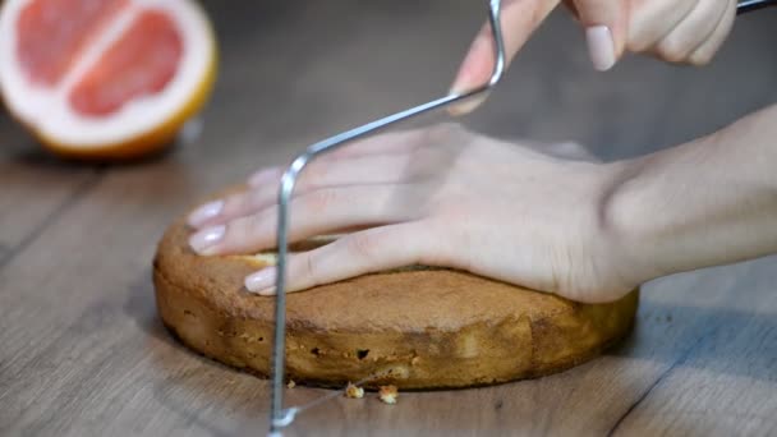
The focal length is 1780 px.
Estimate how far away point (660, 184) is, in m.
0.71
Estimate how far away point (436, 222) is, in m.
0.75
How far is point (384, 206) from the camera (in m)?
0.76
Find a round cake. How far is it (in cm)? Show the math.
Pixel: (380, 322)
Opposite edges: (157, 303), (621, 337)
Apparent size = sqrt((621 - 157)^2 + (337 - 303)^2) = 465 px
Physical size ≈ 19.0 cm
Distance = focal length * physical size / apparent size = 1780 * 19.0 / 465 = 72.7 cm
